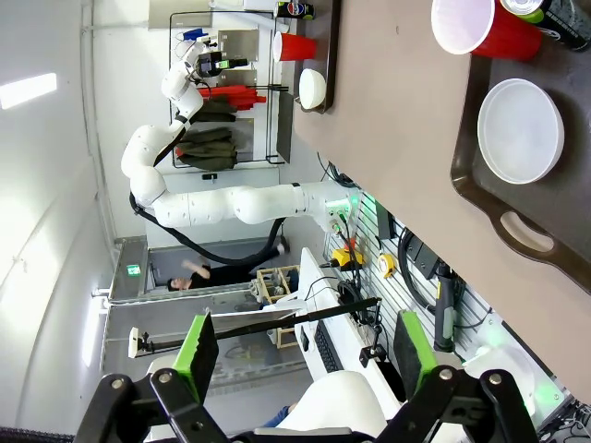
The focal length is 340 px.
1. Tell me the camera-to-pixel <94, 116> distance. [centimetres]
I'd estimate 339 centimeters.
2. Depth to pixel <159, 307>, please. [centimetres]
369 centimeters, roughly.
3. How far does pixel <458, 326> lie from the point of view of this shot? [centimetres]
About 67 centimeters from the camera.
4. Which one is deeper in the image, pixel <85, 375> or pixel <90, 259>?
Pixel <90, 259> is deeper.
